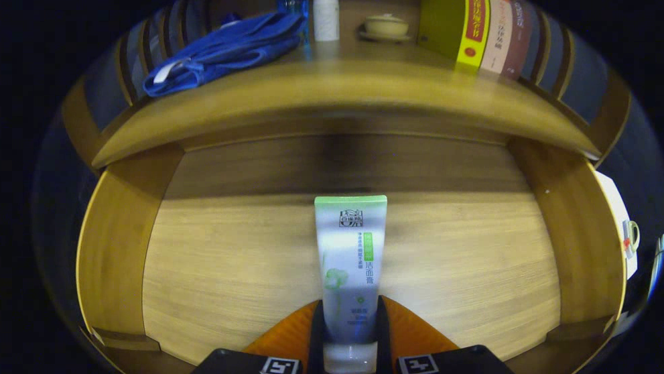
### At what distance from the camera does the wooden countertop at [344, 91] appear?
11.3 cm.

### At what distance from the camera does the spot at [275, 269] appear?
16.3 cm.

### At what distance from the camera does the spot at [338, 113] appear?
11.0 cm.

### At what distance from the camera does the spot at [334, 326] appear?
9.9 cm.

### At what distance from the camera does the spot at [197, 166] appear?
24.8 cm.

